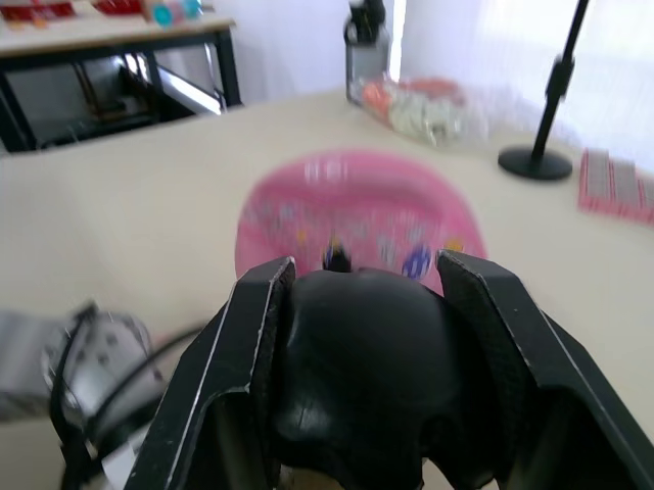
Between the ball @ x=360, y=357 and the surface at x=373, y=48, the lens is nearest to the ball @ x=360, y=357.
Between the surface at x=500, y=49 and the surface at x=393, y=203, the lens is nearest to the surface at x=393, y=203.
Between the surface at x=452, y=288 and the surface at x=456, y=106, the lens is nearest to the surface at x=452, y=288.
Between the surface at x=526, y=165 and the surface at x=122, y=345, the lens is nearest to the surface at x=122, y=345.
